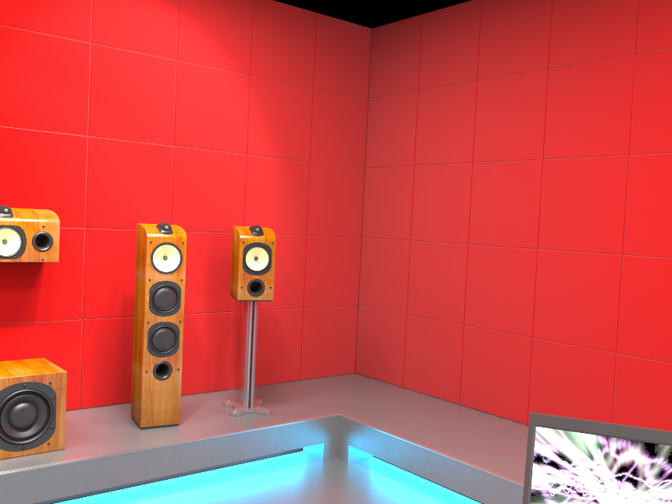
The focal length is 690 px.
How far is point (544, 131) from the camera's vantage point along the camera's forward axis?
3.84m

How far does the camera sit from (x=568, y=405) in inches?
146

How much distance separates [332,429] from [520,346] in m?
1.17

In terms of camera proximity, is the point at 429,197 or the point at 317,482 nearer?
the point at 317,482

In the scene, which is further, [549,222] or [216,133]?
[216,133]

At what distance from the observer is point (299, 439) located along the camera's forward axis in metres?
3.79

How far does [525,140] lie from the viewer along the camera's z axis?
12.9 ft

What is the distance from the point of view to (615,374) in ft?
11.5

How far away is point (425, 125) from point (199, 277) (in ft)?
5.78

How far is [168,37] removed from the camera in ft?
13.1

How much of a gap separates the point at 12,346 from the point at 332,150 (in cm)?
238

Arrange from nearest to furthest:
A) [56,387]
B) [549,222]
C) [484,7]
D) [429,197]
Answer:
[56,387]
[549,222]
[484,7]
[429,197]

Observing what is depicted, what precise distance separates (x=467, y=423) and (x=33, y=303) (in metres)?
2.45

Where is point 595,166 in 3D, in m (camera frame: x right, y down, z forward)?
(1.35, -0.44, 3.60)

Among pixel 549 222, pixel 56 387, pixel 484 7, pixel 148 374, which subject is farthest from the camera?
pixel 484 7

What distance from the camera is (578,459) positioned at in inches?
53.4

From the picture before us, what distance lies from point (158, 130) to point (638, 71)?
8.51 feet

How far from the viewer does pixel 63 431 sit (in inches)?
124

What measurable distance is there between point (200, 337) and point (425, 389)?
1490 mm

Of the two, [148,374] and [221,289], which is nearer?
[148,374]

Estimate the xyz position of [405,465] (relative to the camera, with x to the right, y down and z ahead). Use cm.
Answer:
(36, 109, 354)

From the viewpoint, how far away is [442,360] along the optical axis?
441cm

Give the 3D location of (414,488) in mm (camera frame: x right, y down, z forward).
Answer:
(405, 1214, 3558)
